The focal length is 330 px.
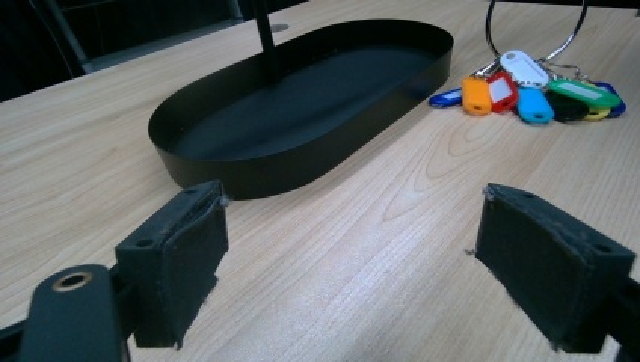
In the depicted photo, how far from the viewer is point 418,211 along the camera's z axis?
7.32 inches

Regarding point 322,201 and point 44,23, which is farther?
point 44,23

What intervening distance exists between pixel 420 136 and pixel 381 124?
30 millimetres

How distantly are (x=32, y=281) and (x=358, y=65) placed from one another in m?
0.323

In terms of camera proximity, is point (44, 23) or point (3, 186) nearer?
point (3, 186)

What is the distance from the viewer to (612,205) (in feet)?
0.571

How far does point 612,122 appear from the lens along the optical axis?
0.754 feet

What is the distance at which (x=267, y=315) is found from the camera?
148mm

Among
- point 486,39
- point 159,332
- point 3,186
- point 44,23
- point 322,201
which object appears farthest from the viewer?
point 44,23

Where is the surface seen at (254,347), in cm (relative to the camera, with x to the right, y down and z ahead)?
(-2.8, 7.0, 13.8)

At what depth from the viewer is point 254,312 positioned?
15.0cm

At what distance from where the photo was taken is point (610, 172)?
0.193m

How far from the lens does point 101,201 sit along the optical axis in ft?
0.739

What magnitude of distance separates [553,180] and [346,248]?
13.1 cm

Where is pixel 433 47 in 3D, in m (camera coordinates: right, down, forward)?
(0.119, -0.140, 0.342)

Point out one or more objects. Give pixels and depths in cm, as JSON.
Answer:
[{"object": "tray", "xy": [302, 97], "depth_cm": 31.3}, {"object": "tags", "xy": [529, 80], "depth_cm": 26.0}]

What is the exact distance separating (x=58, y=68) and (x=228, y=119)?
176.0cm

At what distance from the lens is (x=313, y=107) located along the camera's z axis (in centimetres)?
29.5
